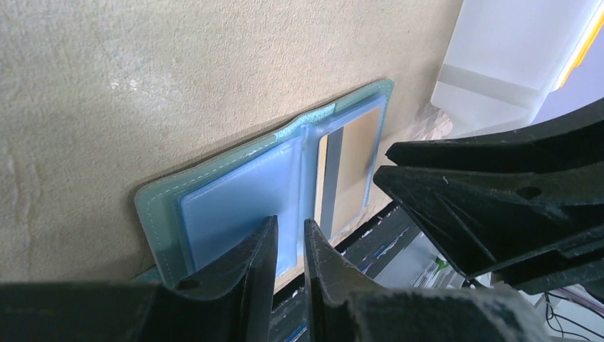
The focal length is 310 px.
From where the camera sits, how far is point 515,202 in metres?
0.144

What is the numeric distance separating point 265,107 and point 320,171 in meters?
0.057

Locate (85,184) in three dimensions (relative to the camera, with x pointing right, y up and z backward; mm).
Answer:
(-63, -3, -86)

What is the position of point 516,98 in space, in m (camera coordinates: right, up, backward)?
(0.151, 0.054, -0.219)

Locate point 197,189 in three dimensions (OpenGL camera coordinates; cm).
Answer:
(-4.0, -0.6, -11.2)

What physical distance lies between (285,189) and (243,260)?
66 millimetres

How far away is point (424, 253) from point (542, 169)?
1.751 ft

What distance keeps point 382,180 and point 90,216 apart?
0.148m

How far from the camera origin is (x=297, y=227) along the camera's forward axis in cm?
17.8

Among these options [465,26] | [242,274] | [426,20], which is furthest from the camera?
[465,26]

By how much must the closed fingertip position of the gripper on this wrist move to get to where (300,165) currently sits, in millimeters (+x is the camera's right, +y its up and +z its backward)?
(5, 28, -6)

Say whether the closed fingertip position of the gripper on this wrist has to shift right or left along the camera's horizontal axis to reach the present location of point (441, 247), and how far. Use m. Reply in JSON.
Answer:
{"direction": "right", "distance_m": 0.088}

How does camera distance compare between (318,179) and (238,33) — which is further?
(318,179)

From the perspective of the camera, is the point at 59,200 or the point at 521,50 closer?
the point at 59,200

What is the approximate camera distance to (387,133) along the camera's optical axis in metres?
0.235

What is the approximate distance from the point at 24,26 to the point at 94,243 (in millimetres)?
63

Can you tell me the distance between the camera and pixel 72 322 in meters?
0.031

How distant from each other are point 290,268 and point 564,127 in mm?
179

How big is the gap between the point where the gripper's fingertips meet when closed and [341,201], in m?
0.067

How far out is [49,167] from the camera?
78 millimetres

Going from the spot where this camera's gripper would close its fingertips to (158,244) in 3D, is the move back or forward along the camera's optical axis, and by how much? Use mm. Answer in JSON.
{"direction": "back", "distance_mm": 39}

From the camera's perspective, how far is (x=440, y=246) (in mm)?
181

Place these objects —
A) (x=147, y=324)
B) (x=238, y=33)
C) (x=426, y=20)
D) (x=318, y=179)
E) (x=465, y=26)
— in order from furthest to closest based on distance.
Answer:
(x=465, y=26) → (x=426, y=20) → (x=318, y=179) → (x=238, y=33) → (x=147, y=324)

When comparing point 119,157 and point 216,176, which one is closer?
point 119,157

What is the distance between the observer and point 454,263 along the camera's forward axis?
17.8cm

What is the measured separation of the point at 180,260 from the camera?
0.120 meters

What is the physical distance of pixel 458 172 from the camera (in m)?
0.166
